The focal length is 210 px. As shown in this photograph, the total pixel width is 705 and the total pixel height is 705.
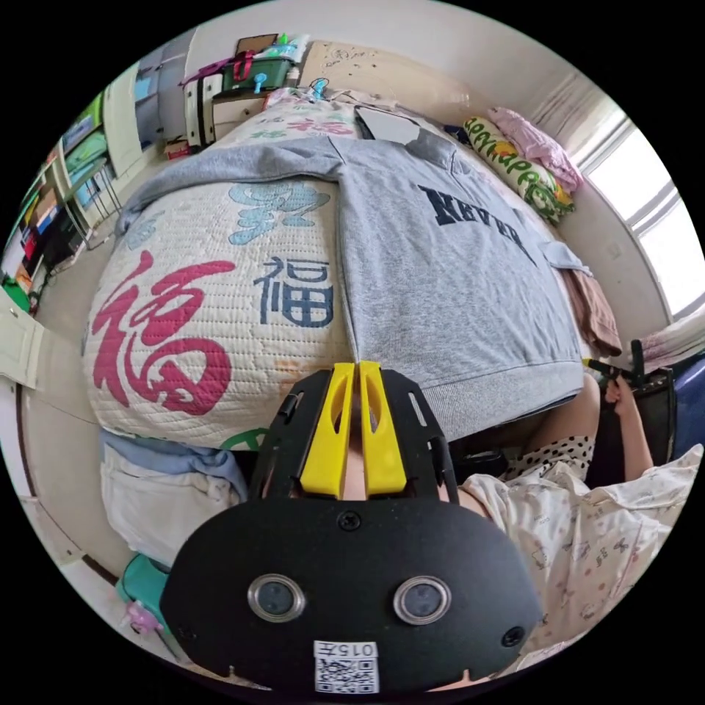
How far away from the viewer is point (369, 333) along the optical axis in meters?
0.19

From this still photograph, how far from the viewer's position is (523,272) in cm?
30.3

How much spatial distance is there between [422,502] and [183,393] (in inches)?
7.93

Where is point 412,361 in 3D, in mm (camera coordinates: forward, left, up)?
(189, -55, -2)

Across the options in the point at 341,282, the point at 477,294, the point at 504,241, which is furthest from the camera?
the point at 504,241

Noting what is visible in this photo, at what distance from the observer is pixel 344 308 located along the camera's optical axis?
18.5cm

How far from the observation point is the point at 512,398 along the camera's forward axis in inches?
8.22

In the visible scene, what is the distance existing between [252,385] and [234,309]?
0.231 feet

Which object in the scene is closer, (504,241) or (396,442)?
(396,442)

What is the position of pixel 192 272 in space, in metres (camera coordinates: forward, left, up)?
(0.156, 0.162, 0.087)

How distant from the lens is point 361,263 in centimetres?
20.1

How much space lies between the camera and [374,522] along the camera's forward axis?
0.04 meters

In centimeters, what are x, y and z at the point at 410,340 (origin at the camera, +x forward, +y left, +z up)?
(19.4, -5.4, 1.8)

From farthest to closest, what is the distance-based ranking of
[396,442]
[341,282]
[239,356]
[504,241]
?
[504,241] → [341,282] → [239,356] → [396,442]

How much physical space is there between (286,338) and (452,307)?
0.604 feet

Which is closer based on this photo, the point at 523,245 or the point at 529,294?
the point at 529,294

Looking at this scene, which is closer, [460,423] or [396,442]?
[396,442]

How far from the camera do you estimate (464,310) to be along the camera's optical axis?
8.86 inches

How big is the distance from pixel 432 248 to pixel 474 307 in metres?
0.10

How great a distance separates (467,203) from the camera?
323mm

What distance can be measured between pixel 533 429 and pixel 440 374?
0.54 m

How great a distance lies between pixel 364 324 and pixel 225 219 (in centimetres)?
22.2

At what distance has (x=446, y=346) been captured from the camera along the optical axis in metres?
0.20
